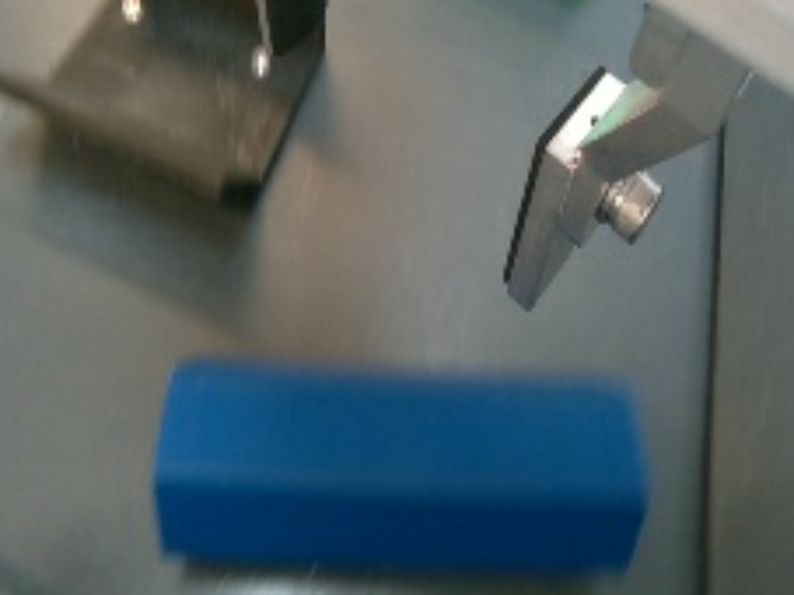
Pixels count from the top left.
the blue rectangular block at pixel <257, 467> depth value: 6.4 inches
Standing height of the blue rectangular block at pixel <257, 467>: 1.8 inches
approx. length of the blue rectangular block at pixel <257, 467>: 5.7 inches
